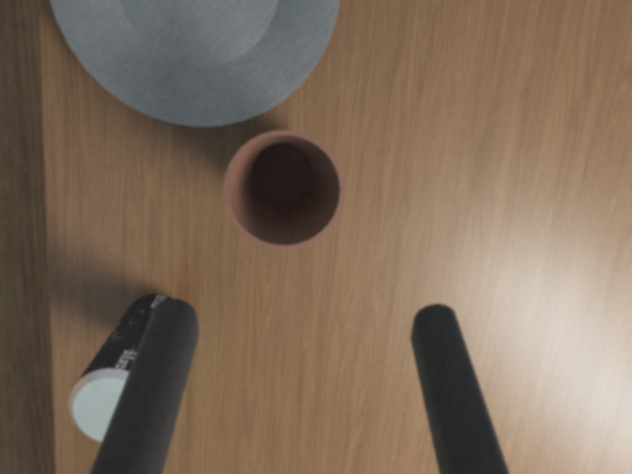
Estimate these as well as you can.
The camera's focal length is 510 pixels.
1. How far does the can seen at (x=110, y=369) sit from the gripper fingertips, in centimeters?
Looks like 20.7 cm.
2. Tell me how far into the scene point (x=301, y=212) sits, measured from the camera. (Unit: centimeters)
Estimated at 39.0 cm.
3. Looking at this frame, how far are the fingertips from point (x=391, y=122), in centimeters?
Close to 29.6 cm.
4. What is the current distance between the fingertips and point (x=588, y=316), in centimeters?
About 41.6 cm.
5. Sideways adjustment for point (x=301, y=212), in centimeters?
Roughly 0.7 cm to the left for point (x=301, y=212).
